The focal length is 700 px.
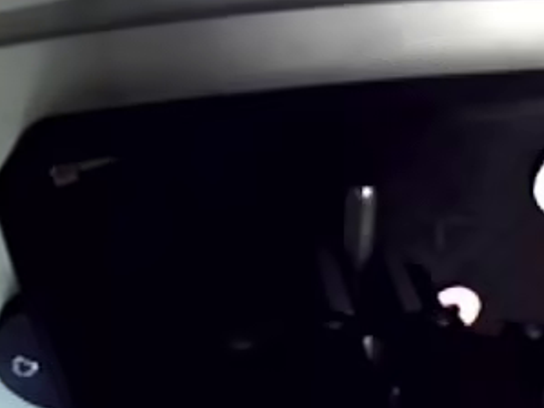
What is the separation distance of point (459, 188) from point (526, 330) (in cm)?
5.8

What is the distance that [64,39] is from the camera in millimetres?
164

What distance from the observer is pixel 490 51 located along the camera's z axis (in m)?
0.173

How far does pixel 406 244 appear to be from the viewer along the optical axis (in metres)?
0.193

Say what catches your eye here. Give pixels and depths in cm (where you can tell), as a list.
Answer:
- black tray (173, 248): 18.8 cm
- smaller washer (457, 303)

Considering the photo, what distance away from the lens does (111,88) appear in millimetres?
171

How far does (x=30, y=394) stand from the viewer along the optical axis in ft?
0.679

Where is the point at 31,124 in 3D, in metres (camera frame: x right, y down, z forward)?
(-0.062, -0.021, 0.174)

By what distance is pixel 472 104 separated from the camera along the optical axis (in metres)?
0.167

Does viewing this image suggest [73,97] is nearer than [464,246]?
Yes

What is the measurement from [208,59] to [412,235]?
7.4 centimetres

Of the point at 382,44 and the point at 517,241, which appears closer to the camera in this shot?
the point at 382,44

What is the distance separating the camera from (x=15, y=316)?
0.640 feet

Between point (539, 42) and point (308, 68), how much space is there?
0.062 m

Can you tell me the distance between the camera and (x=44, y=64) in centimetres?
16.7

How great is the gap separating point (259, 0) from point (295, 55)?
0.016m

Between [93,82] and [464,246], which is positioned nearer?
[93,82]

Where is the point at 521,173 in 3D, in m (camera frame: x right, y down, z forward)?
(0.069, -0.008, 0.185)
